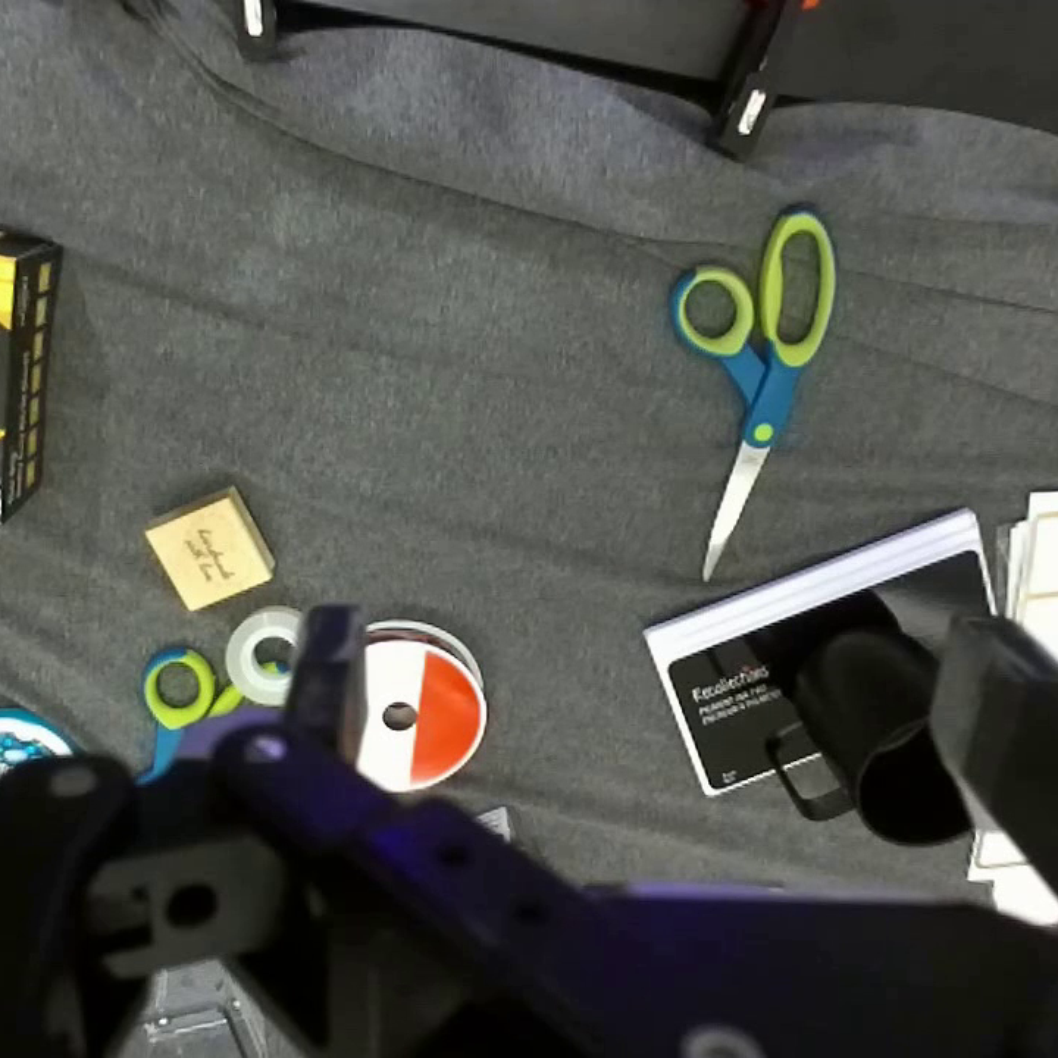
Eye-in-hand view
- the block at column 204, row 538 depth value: 56.2 centimetres
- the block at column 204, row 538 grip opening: 5.4 centimetres
